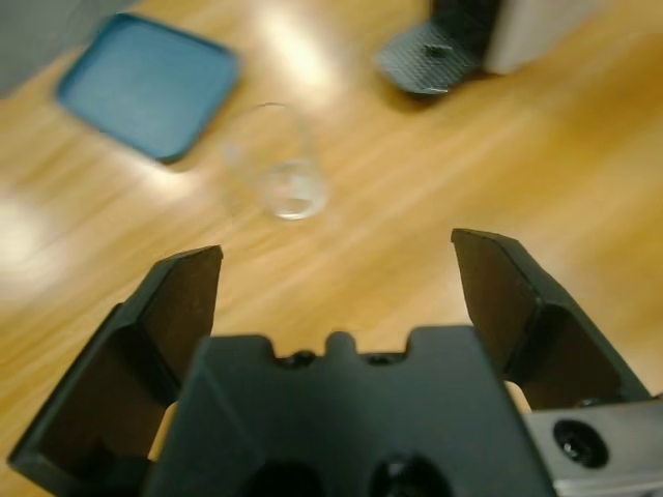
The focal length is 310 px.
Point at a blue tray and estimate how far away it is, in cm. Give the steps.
Pixel: (150, 82)
Edge pixels: (112, 136), (181, 32)
Size in pixels = √((181 - 112)² + (136 - 32)²) = 125 px
Real size ≈ 16.4 cm
Depth = focal length × real size / size in pixels = 310 × 16.4 / 125 = 40.7 cm
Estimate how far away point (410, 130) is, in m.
0.33
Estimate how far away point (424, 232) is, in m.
0.30
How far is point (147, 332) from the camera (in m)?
0.07
